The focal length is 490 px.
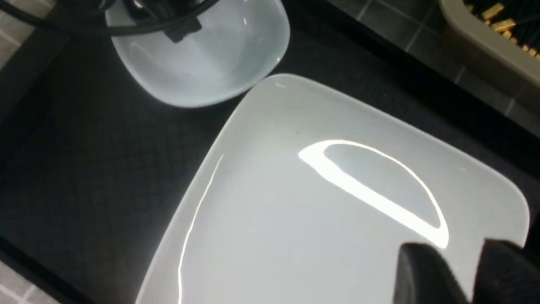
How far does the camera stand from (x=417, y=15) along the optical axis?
412 mm

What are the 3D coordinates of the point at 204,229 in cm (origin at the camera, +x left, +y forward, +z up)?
(4.9, 36.9, -5.8)

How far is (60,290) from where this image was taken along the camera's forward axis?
14.17 inches

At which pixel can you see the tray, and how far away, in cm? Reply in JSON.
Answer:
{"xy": [59, 162], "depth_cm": 37.7}

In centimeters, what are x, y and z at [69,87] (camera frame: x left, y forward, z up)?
(15.6, 38.6, 5.0)

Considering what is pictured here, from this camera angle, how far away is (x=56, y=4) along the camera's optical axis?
0.378 m

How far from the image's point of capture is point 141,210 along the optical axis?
37.2cm

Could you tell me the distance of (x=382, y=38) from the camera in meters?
0.399

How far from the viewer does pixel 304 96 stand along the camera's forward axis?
1.248 ft

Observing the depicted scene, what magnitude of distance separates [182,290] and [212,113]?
0.136 meters

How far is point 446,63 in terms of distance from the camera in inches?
15.99

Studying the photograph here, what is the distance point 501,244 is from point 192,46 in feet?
1.064

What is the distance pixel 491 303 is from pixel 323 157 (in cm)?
27.3

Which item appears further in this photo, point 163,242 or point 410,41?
point 410,41

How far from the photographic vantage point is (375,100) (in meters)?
0.396

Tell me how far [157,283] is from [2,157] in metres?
0.150
